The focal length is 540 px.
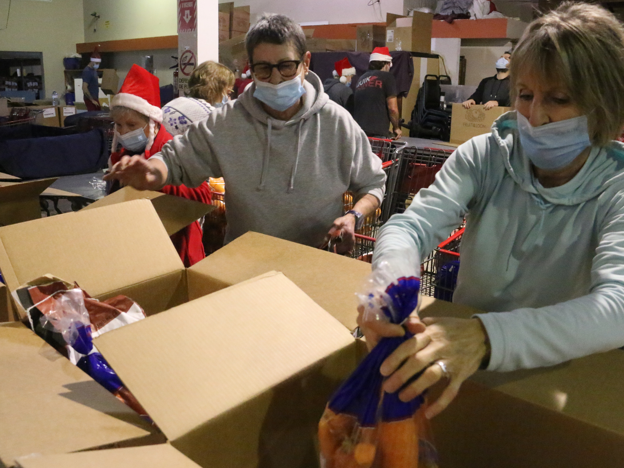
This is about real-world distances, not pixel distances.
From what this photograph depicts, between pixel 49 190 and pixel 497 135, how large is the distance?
2.62 m

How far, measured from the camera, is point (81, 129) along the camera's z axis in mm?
8665

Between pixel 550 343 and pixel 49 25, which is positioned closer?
pixel 550 343

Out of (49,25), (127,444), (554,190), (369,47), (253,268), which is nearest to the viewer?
(127,444)

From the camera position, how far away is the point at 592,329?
87cm

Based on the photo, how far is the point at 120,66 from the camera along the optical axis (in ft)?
51.8

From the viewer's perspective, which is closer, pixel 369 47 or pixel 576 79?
pixel 576 79

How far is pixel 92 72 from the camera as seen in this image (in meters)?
12.7

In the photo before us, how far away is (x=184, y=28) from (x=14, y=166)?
9.65ft

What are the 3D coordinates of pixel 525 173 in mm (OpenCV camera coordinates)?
(465, -131, 1188)

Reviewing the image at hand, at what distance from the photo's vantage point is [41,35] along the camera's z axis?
1545cm

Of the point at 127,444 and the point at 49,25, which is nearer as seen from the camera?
the point at 127,444

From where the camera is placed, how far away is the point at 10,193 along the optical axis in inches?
90.4

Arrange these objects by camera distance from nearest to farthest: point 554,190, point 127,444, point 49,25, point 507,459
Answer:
point 127,444, point 507,459, point 554,190, point 49,25

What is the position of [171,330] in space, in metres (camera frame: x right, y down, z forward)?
(-0.25, 0.17, 0.97)

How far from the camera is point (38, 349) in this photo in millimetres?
1065

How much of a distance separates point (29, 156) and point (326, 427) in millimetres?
7239

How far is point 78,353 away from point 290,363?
1.42 feet

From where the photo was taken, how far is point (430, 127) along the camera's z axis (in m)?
9.11

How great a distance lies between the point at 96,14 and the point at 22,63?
2519mm

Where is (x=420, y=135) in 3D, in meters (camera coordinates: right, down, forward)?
(1.82, -1.66, 9.14)

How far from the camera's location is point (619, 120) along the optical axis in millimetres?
1108

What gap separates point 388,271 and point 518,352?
0.24m
